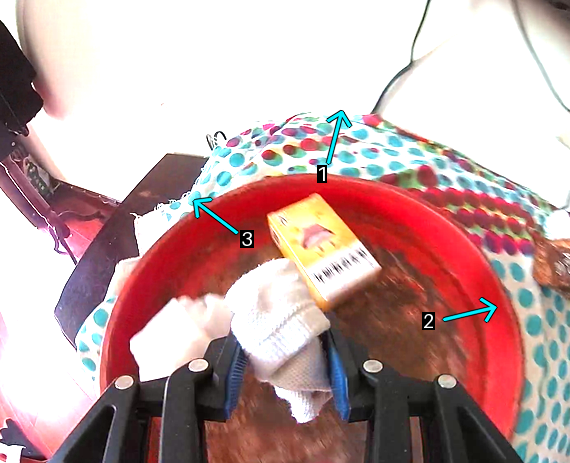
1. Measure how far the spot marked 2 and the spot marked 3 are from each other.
15.3 in
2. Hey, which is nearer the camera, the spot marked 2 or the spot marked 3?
the spot marked 2
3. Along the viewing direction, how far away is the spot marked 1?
14.2 in
